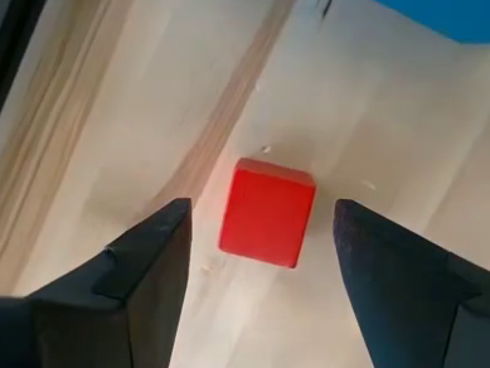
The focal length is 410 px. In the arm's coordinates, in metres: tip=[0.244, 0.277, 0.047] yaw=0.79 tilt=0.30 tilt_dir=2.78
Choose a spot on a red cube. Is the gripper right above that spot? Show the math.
Red cube: at (271, 195)
Going straight down, the gripper lands at: (274, 198)
Offset right in the image ~ -0.001 m
Offset up in the image ~ 0.000 m
Image right, in the arm's axes = (cos(yaw), sin(yaw)) = (cos(0.79), sin(0.79)) = (0.704, 0.710)
Image up, in the arm's axes = (-sin(yaw), cos(yaw)) = (-0.710, 0.704)
Move = offset right * image right + offset up * image up = -0.001 * (0.704, 0.710) + 0.000 * (-0.710, 0.704) = (-0.001, -0.001) m
New position = tip + move = (0.244, 0.277) + (-0.001, -0.001) = (0.243, 0.276) m
Length of the move = sqrt((-0.001)**2 + (-0.001)**2) = 0.001 m
Lined up (within 0.02 m)? 0.001 < 0.02, so yes
